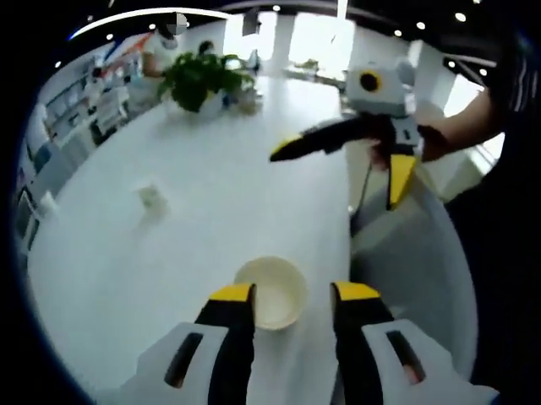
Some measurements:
I'm trying to figure out if the point at (425, 194) or the point at (345, 186) is closer to the camera. Which? Reply in plain English.

Going with the point at (425, 194).

What depth would a depth sensor at the camera report for the point at (265, 286)? Reply in plain English.

16.7 centimetres.

Say the depth of the point at (430, 258). Reply in plain English.

I'd say 19.2 centimetres.

distance camera the point at (174, 184)
Reply in plain English.

Roughly 37.0 centimetres from the viewpoint.

The point at (165, 160) vs the point at (186, 259): is the first one farther from the camera? True or false?

True.

What is the Euclidean distance between the point at (165, 160) and the point at (265, 286)? Reply in plain English.

It's about 48.6 centimetres.

